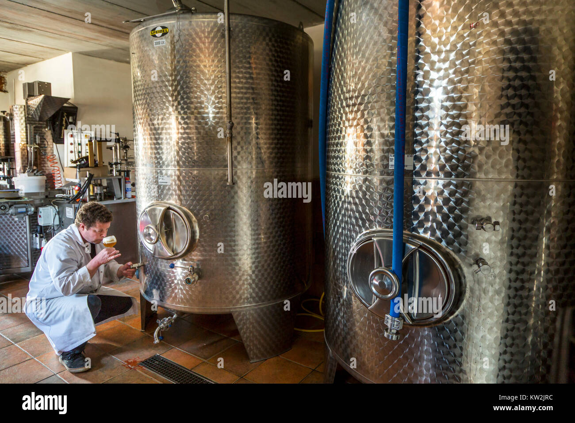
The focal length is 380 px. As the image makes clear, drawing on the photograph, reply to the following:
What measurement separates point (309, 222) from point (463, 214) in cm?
201

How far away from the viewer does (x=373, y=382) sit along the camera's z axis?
200cm

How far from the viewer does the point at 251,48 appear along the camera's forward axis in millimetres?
2857

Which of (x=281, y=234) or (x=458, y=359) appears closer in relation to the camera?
(x=458, y=359)

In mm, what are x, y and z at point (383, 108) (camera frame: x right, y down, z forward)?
(464, -496, 1828)

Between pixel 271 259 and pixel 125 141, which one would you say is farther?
pixel 125 141

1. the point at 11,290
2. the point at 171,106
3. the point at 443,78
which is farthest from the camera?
the point at 11,290

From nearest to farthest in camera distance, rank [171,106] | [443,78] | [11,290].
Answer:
1. [443,78]
2. [171,106]
3. [11,290]

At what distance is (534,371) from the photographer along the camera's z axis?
1685 millimetres

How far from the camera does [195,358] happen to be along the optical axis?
316 centimetres

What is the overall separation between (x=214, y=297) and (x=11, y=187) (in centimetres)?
556

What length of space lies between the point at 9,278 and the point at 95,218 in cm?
315

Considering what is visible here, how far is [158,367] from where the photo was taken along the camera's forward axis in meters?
3.00

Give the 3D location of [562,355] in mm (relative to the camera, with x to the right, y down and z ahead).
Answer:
(1209, 632, 1665)

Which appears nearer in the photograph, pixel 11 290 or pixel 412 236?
pixel 412 236

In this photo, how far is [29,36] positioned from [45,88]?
1.06m

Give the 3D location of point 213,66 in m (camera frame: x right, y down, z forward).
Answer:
(-0.55, -1.08, 2.83)

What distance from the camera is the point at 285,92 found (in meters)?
3.06

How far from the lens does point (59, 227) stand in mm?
5258

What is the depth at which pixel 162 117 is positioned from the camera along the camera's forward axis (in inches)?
117

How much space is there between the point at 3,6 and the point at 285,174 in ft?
12.7

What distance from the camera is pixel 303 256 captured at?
11.3 feet

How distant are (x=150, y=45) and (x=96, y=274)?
6.51ft
